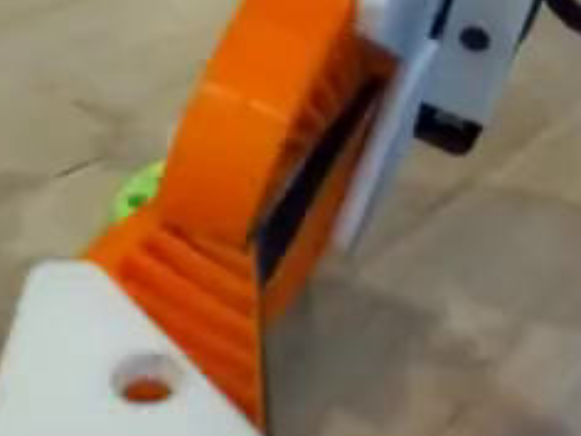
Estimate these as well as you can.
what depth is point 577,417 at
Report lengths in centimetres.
37.1 cm.
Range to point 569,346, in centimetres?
40.0 cm.
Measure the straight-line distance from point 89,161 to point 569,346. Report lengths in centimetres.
24.0 cm.
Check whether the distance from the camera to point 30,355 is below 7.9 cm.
No.
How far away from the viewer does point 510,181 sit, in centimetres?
48.5 cm.
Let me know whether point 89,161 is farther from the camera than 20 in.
No.
